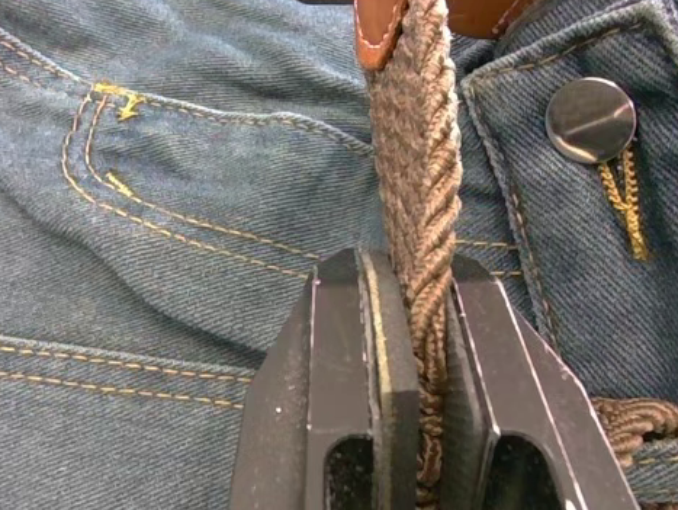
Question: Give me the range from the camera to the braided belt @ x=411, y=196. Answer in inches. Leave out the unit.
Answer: 2.9

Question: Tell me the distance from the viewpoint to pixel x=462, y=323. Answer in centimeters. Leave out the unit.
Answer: 6.8

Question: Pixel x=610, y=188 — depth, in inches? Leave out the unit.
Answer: 3.8

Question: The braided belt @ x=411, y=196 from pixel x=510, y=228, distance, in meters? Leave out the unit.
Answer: 0.045

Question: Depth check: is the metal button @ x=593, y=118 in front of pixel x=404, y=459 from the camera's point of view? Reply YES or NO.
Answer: NO

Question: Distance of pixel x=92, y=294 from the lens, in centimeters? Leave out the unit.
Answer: 12.1

